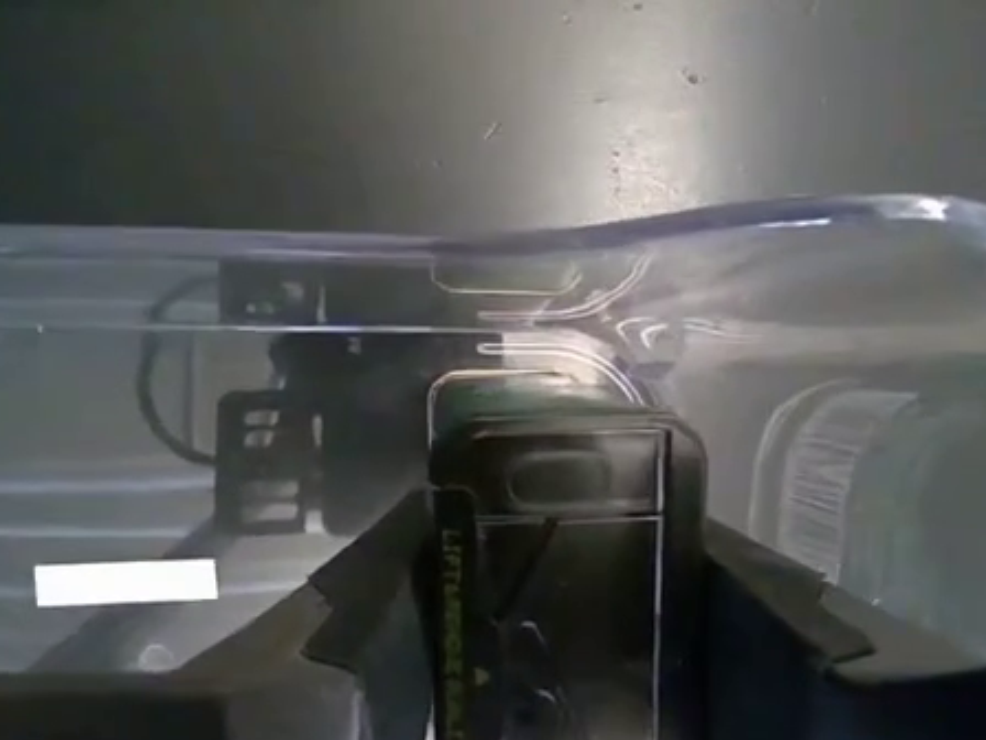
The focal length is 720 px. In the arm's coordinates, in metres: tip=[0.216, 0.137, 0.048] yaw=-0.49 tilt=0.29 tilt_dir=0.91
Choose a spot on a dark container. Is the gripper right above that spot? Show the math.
Dark container: at (549, 582)
Going straight down, the gripper lands at: (540, 520)
Error right in the picture ~ -0.003 m
Error up in the picture ~ -0.001 m
Picture right, in the arm's axes = (cos(yaw), sin(yaw)) = (cos(-0.49), sin(-0.49)) = (0.882, -0.471)
Picture up, in the arm's axes = (-sin(yaw), cos(yaw)) = (0.471, 0.882)
Move = error right * picture right + error up * picture up = -0.003 * (0.882, -0.471) + (-0.001) * (0.471, 0.882) = (-0.003, 0.001) m
New position = tip + move = (0.216, 0.137) + (-0.003, 0.001) = (0.213, 0.138) m
Distance to move = sqrt((-0.003)**2 + 0.001**2) = 0.003 m
Lined up (within 0.02 m)? 0.003 < 0.02, so yes
